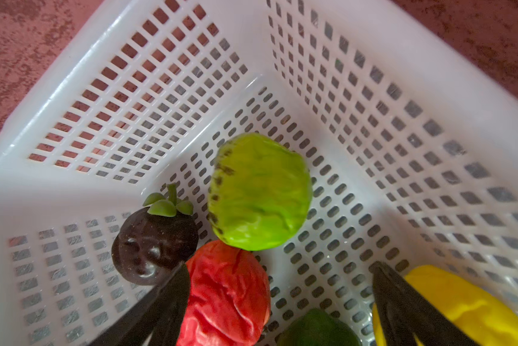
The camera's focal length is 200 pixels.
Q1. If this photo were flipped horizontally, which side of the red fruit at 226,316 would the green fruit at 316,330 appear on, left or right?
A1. Left.

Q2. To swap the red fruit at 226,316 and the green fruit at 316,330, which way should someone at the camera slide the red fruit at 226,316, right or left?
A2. Right.

